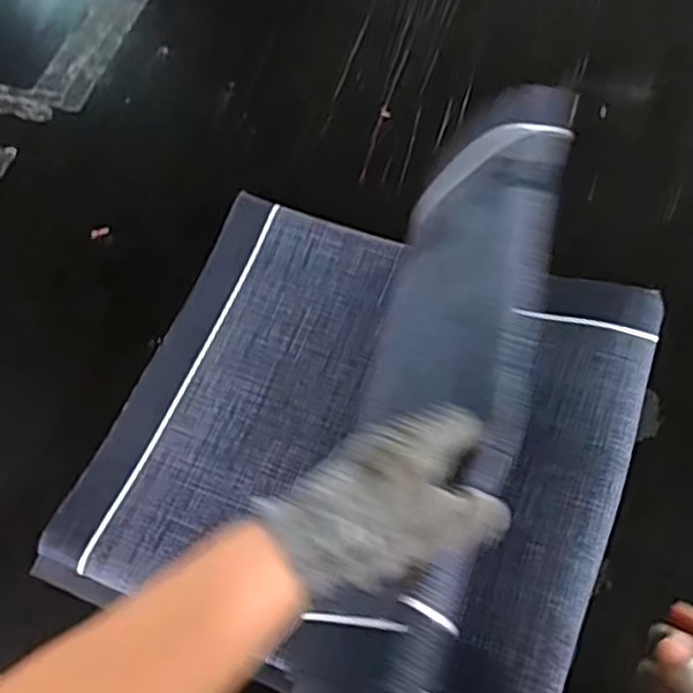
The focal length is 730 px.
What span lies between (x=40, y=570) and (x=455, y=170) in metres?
0.48

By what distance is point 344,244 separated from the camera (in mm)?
735

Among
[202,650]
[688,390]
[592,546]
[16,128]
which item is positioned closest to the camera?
[202,650]

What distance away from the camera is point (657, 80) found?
80.2 cm

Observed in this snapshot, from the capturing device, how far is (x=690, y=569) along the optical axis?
589 mm

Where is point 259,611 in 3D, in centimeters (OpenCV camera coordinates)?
(-4.4, 13.4, 36.1)

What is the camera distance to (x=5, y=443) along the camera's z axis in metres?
0.69

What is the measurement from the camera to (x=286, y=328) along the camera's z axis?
710mm

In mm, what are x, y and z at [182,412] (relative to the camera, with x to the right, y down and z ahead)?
(-153, 63, 678)

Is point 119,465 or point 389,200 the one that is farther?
point 389,200

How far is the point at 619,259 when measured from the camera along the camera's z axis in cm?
70.7

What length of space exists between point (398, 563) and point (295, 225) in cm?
45.4

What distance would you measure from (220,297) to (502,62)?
1.357 ft

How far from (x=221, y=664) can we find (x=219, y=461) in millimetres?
301

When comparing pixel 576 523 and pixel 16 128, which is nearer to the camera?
pixel 576 523

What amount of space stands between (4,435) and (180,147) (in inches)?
14.10

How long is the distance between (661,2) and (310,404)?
1.986 feet

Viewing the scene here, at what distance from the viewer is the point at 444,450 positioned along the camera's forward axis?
1.303ft

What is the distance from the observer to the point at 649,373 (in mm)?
646

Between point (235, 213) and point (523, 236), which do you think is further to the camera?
point (235, 213)

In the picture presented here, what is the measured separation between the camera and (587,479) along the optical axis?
59.7 cm

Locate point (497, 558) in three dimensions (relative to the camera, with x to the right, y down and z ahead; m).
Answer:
(0.122, 0.172, 0.577)

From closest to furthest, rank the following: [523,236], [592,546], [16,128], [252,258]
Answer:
[523,236], [592,546], [252,258], [16,128]
